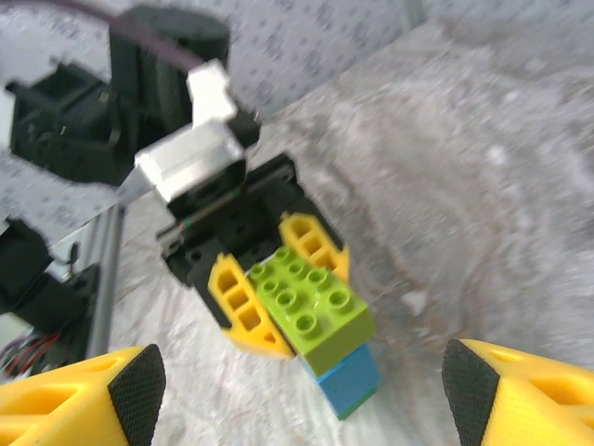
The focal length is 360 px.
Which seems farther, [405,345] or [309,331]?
[405,345]

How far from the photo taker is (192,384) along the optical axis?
31.0 centimetres

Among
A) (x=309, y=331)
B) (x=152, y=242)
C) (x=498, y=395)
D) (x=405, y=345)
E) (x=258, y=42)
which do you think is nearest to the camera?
(x=498, y=395)

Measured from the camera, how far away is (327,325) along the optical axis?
5.53 inches

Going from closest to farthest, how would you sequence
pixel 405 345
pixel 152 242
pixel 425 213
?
pixel 405 345, pixel 425 213, pixel 152 242

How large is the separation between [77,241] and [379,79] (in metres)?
0.620

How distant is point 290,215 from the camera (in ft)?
0.686

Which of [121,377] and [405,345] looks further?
[405,345]

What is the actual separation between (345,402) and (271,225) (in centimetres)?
10.9

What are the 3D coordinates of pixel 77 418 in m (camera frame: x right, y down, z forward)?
(-0.038, 0.033, 0.061)

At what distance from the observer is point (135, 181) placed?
0.727 meters

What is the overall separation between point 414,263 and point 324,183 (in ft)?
0.593

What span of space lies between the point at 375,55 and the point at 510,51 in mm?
274

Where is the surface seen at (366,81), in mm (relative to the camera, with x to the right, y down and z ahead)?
(118, -247, 627)

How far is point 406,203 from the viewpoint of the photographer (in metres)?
0.358

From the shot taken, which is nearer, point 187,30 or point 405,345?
point 187,30

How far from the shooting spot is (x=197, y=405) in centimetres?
29.2

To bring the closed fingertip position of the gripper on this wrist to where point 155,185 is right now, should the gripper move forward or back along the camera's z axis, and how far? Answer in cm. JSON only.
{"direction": "forward", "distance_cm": 5.6}

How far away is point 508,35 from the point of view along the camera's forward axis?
52.2 cm

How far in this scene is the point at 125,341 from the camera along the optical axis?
39.3 cm

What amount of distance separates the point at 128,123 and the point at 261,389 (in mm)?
219

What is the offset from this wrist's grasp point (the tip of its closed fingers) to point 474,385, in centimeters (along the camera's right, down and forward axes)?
(3.7, 0.0, -1.5)

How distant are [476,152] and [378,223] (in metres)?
0.126

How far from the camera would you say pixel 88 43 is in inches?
23.35

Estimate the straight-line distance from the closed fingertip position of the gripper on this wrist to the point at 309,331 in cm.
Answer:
4.2

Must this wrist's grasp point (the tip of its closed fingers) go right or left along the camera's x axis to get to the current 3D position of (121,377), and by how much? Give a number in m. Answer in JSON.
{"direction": "left", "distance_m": 0.038}

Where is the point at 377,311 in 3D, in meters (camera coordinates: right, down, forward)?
(0.062, 0.069, 0.283)
